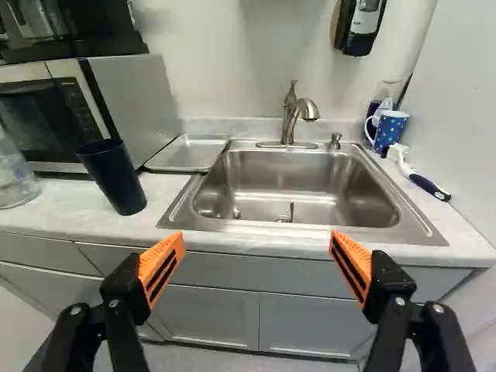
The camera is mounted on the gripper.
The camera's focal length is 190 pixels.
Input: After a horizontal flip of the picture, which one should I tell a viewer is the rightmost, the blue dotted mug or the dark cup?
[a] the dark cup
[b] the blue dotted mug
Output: a
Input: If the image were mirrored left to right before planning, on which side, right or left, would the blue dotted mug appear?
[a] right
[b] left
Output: b
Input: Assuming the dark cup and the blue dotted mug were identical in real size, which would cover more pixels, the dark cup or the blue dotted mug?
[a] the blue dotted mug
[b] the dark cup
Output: b
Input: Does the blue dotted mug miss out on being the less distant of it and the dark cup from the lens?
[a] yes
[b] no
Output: a
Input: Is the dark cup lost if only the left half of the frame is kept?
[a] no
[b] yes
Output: a
